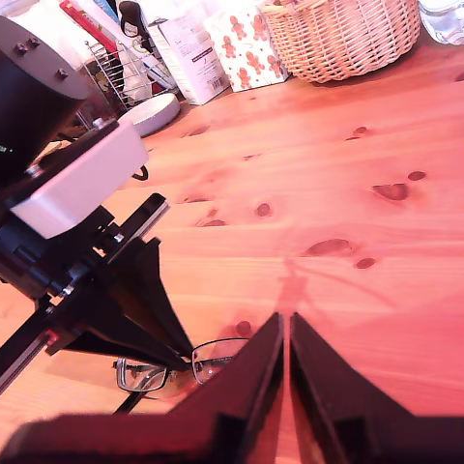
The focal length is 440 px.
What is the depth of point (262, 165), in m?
0.531
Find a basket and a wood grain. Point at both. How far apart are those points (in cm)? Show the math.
Basket: at (327, 39), depth ≈ 57.9 cm
Wood grain: at (398, 203), depth ≈ 37.0 cm
Gap in the image plane ≈ 23.4 cm
Depth gap = 57.9 − 37.0 = 20.9 cm
Total distance = √(gap in the image plane² + depth gap²) = √(23.4² + 20.9²) = 31.4 cm
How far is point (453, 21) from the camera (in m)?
0.558
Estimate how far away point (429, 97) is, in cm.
49.6
